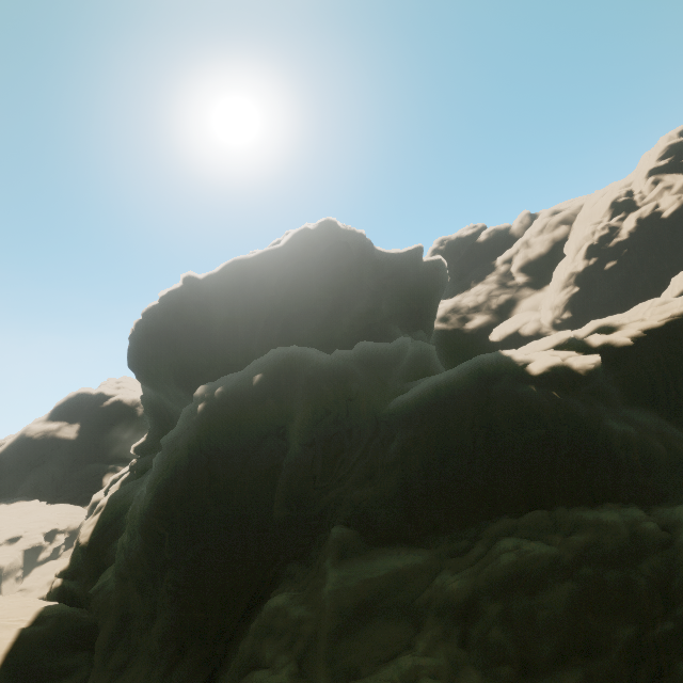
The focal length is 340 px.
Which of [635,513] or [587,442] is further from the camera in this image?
[587,442]

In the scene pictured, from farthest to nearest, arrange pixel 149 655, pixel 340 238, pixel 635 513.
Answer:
pixel 340 238 > pixel 149 655 > pixel 635 513

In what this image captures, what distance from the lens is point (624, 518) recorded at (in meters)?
14.9

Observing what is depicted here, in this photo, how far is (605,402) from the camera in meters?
21.8

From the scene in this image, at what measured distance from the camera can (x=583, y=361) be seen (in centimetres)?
2139

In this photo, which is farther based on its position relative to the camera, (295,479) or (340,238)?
(340,238)

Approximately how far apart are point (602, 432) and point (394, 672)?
1561 cm

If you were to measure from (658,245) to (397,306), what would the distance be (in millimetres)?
45437

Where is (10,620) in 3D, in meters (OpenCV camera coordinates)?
(-24.97, 21.03, 25.73)

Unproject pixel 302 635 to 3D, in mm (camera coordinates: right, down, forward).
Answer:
(-1607, 12127, 14086)

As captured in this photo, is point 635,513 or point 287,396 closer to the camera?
point 635,513

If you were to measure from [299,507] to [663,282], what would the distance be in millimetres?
70228

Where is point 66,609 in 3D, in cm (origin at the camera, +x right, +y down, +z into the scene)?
(-2222, 2170, 2761)

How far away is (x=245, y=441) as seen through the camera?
22625 millimetres

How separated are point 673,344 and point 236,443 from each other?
2948 cm

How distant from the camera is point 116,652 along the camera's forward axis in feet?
75.8

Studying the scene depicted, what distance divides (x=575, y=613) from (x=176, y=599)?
20.9m

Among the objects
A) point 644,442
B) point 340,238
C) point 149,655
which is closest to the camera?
point 644,442

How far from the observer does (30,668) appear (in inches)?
912

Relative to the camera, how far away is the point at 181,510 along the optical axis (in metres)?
20.8

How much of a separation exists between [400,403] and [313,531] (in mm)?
11041

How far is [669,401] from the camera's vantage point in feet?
72.8

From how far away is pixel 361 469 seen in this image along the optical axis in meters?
24.6
